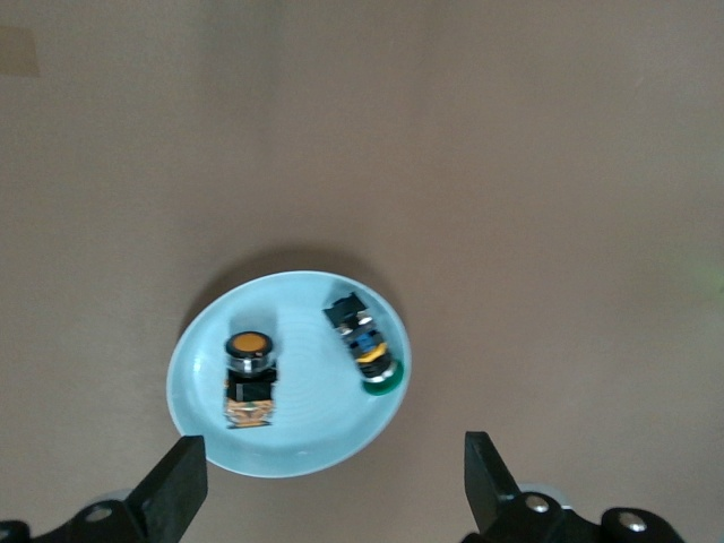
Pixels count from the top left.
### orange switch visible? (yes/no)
yes

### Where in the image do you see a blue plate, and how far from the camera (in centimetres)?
(341, 454), 38.1 cm

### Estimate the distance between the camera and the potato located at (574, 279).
I can't find the potato in this picture.

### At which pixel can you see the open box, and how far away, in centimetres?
I don't see an open box.

